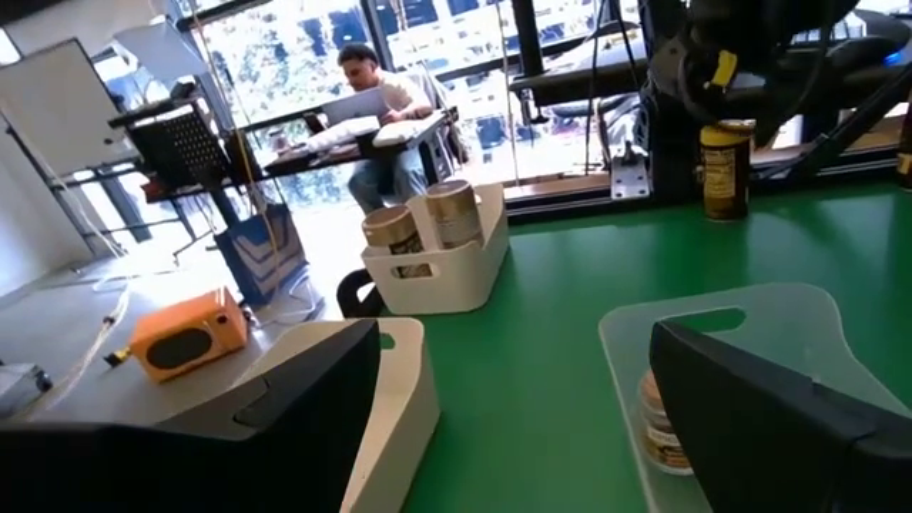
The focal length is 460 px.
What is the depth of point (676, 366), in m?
0.094
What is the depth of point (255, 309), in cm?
270.1
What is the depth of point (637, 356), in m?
0.318
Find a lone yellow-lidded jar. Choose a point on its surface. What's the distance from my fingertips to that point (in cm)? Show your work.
Where the fingertips would meet: at (503, 342), depth ≈ 11.0 cm
Lone yellow-lidded jar: at (724, 170), depth ≈ 52.4 cm
Forward = object depth - fingertip depth = 52.4 - 11.0 = 41.4 cm
Right of the fingertips ≈ 29.2 cm
Down from the fingertips ≈ -12.3 cm
Distance = √(forward² + right² + down²) = √(41.4² + 29.2² + (-12.3)²) = 52.1 cm
